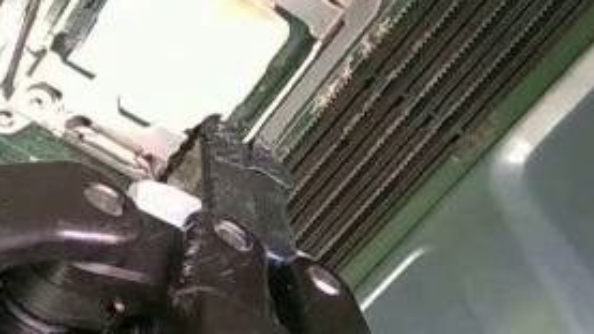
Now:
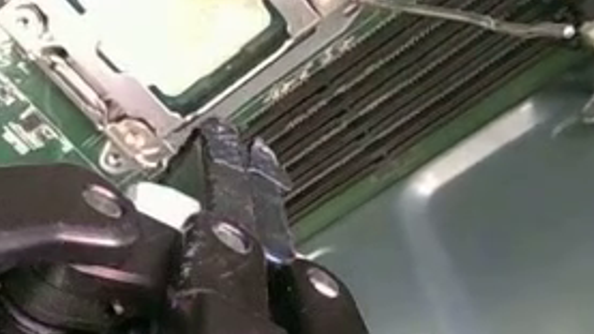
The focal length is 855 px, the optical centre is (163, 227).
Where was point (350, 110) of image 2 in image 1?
[408, 95]
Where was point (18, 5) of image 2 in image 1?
[27, 87]
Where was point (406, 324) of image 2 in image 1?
[526, 320]
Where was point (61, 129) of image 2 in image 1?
hidden
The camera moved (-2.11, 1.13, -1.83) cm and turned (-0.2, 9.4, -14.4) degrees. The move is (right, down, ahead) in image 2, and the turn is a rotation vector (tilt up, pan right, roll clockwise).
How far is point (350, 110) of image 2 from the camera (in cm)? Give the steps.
Match in image 1: (408, 95)
Lens distortion: small
Corrected for the turn = (408, 95) rotated by (0.2, -9.4, 14.4) degrees = (288, 142)
Parallax in x = 288 - 350 = -62 px
Pixels from centre = 288 - 163 = 125 px
Depth = (focal length * move right - pixels from centre * move ahead) / parallax = (855 * (-2.11) - 125 * (-1.83)) / (-62) = (-1804.05 - (-228.75)) / (-62) = -1575.3 / (-62) = 25.4 cm
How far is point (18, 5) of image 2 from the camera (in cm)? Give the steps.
Match in image 1: (27, 87)
Lens distortion: small
Corrected for the turn = (27, 87) rotated by (0.2, -9.4, 14.4) degrees = (-79, 30)
Parallax in x = -79 - 18 = -97 px
Pixels from centre = -79 - 163 = -242 px
Depth = (focal length * move right - pixels from centre * move ahead) / parallax = (855 * (-2.11) - (-242) * (-1.83)) / (-97) = (-1804.05 - 442.86) / (-97) = -2246.91 / (-97) = 23.2 cm
